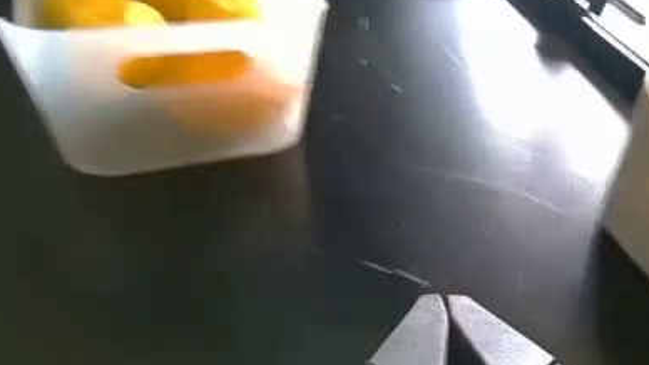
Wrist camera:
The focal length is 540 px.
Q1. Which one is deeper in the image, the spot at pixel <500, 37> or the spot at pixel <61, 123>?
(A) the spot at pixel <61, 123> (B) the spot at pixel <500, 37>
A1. (B) the spot at pixel <500, 37>

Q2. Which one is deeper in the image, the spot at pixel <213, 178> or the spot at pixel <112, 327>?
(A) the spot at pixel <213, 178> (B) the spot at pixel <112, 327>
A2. (A) the spot at pixel <213, 178>

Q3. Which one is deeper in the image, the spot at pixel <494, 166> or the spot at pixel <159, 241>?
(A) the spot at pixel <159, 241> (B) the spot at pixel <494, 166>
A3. (B) the spot at pixel <494, 166>

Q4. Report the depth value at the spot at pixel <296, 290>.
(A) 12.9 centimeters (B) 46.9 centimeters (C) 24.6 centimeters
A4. (C) 24.6 centimeters

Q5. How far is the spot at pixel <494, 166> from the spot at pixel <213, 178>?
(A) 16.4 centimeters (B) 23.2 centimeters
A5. (A) 16.4 centimeters

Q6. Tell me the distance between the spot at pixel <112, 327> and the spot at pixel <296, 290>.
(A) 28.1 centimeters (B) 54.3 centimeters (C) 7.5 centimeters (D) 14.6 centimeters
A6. (C) 7.5 centimeters

